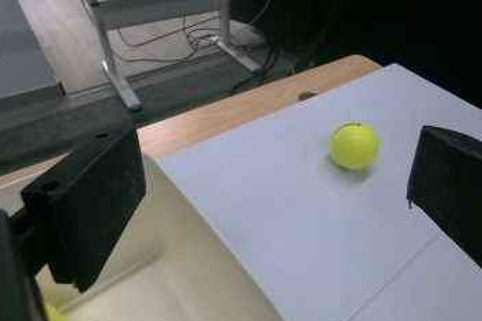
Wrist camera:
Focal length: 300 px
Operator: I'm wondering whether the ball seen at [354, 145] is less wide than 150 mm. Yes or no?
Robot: yes
